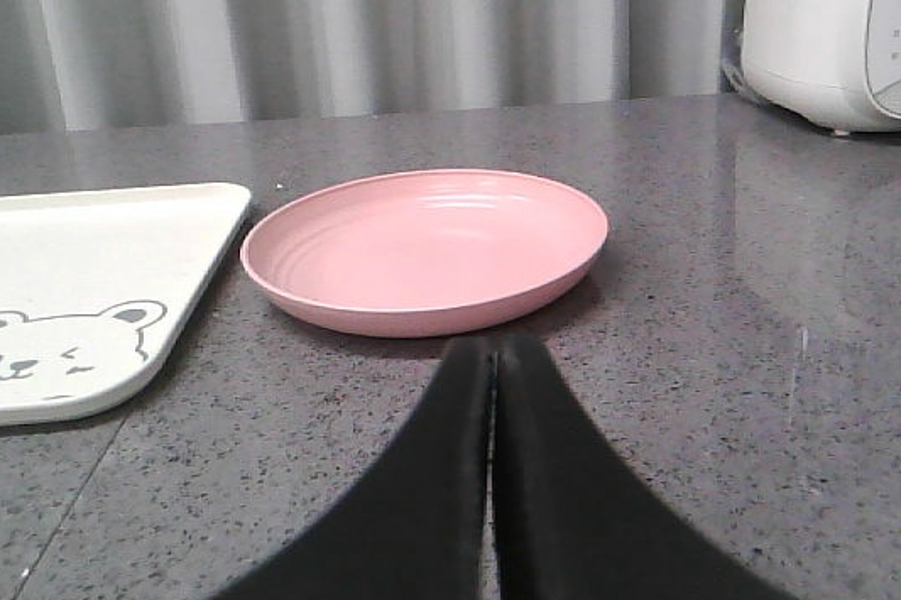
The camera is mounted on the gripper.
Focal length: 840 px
Am I to the right of the round pink plate, meaning I should slide left? True or false?
true
How far in the gripper's pointing direction does the round pink plate lie beyond the fingertips?
About 326 mm.
